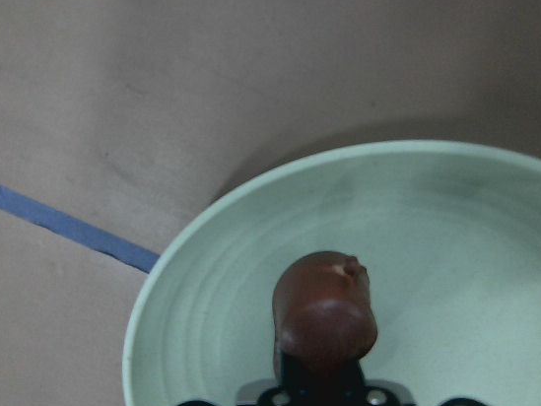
### What is the depth value of the dark reddish-brown bun at [323, 306]?
About 13.4 cm

### Estimate the distance from the camera to point [314, 97].
About 14.8 cm

### distance from camera to point [193, 41]?
About 14.8 cm

### If you measured from the camera, would point [65, 383] or point [439, 163] be closer?
Point [439, 163]

### Estimate the distance from the camera to point [521, 399].
About 17.6 cm

### What depth would a depth sensor at the camera report for point [495, 144]?
About 14.6 cm

### What's the distance to point [19, 247] from the camera position?
About 18.7 cm

